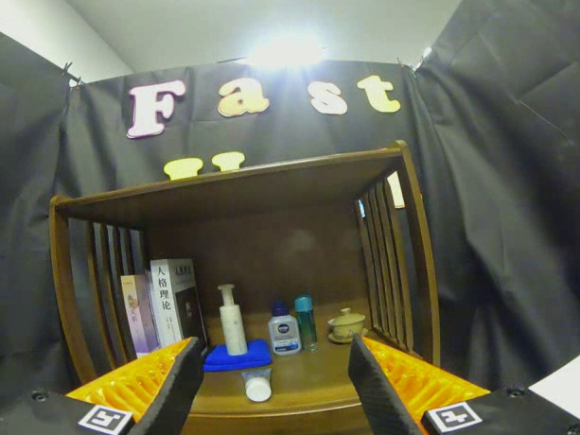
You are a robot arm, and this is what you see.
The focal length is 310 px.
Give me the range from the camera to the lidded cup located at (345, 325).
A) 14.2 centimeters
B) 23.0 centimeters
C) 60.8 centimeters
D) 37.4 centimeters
C)

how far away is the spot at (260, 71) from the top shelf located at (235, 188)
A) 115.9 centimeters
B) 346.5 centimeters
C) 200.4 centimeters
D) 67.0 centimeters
A)

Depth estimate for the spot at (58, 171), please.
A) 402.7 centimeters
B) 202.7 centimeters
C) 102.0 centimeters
C)

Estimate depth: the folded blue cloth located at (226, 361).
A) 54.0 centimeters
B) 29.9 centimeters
A)

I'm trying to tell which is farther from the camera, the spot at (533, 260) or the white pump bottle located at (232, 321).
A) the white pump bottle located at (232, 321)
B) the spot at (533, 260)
B)

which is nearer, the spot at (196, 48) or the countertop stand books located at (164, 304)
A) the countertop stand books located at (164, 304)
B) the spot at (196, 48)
A)

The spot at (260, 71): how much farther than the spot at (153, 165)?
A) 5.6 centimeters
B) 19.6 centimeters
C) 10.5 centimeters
B)

